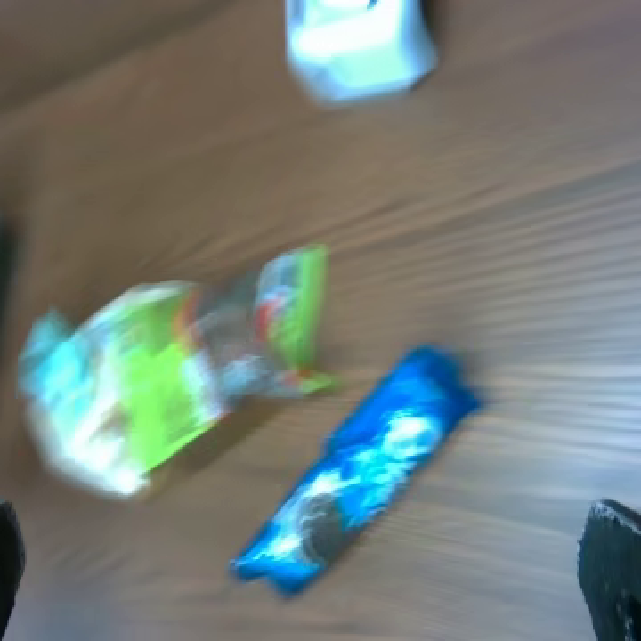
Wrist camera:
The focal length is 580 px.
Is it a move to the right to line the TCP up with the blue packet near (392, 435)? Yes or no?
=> yes
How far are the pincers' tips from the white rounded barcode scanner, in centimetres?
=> Looks like 38.3 cm.
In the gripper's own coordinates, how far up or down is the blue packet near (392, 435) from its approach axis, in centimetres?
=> It's 13.3 cm down.
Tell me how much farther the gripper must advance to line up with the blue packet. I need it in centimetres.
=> Something like 21.0 cm.
